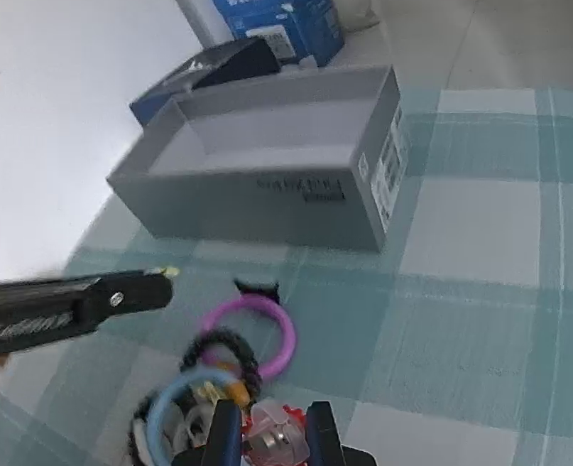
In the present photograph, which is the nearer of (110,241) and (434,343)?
(434,343)

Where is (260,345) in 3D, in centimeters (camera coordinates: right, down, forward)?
(-1.4, 6.0, 22.7)

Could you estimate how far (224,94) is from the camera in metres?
0.319

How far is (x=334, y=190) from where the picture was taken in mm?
213

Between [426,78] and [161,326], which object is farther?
[426,78]

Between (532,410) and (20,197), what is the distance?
108.1 cm

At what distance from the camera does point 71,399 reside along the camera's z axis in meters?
0.250

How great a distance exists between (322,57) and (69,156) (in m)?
0.865

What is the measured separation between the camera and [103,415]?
9.15 inches

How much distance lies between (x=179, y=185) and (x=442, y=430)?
0.646 feet

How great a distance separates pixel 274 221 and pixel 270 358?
7.9 centimetres

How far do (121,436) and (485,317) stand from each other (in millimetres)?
206

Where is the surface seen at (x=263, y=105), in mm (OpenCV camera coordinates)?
(-17, -94, 313)

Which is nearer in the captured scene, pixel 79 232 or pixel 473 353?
pixel 473 353

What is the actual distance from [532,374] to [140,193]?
10.00 inches

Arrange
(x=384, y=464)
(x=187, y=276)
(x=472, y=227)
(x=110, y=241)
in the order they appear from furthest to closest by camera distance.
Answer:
(x=110, y=241) → (x=187, y=276) → (x=472, y=227) → (x=384, y=464)

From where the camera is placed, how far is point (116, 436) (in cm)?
21.9

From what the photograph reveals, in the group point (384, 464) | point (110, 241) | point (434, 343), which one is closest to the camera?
point (384, 464)

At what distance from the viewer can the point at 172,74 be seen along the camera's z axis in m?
1.207

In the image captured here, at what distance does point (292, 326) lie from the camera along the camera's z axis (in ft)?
0.732

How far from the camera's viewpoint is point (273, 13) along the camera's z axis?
1.278m

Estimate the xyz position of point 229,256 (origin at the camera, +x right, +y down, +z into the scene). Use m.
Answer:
(-0.037, 0.015, 0.282)

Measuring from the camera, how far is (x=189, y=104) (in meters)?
0.338
